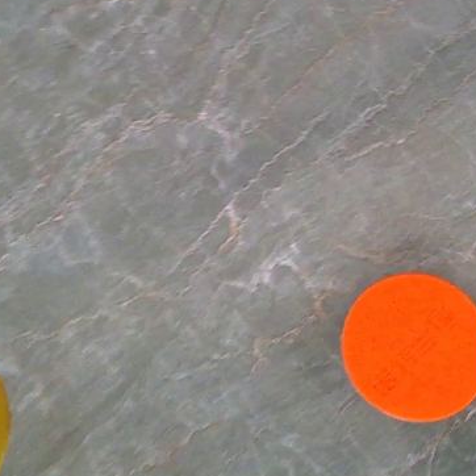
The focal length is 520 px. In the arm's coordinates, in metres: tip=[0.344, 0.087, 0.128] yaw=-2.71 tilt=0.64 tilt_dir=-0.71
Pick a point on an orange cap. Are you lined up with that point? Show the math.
Orange cap: at (416, 339)
Spot straight below the gripper: (349, 336)
Offset right in the picture ~ 0.023 m
Offset up in the picture ~ -0.001 m
Picture right, in the arm's axes = (cos(yaw), sin(yaw)) = (cos(-2.71), sin(-2.71)) = (-0.908, -0.418)
Picture up, in the arm's axes = (-sin(yaw), cos(yaw)) = (0.418, -0.908)
Move = offset right * picture right + offset up * picture up = 0.023 * (-0.908, -0.418) + (-0.001) * (0.418, -0.908) = (-0.021, -0.009) m
Goal = tip + move = (0.344, 0.087) + (-0.021, -0.009) = (0.323, 0.078) m
Distance to move = sqrt((-0.021)**2 + (-0.009)**2) = 0.023 m
Lined up (within 0.02 m)? 0.023 >= 0.02, so no
